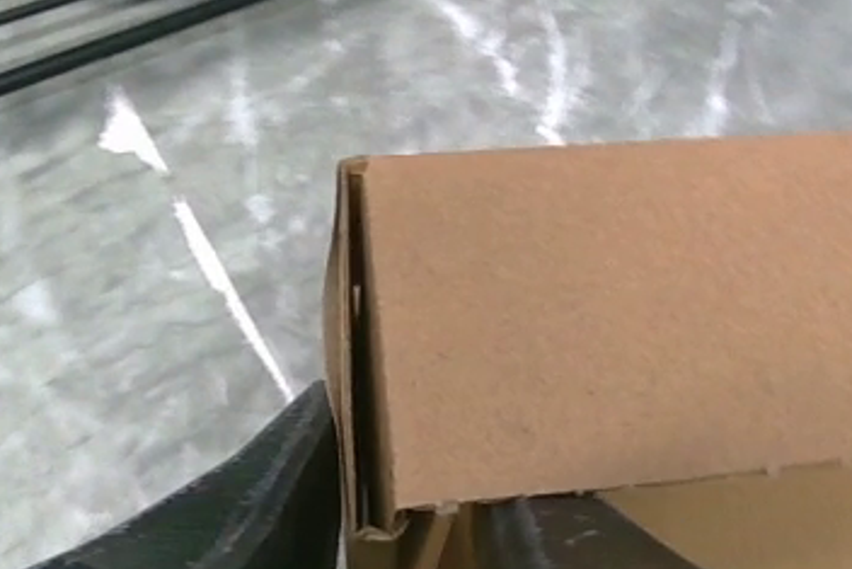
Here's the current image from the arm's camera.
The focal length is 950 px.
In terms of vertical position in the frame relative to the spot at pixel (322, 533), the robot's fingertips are further up.
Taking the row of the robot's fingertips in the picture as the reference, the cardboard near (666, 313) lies above it.
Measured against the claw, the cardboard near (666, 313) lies right.
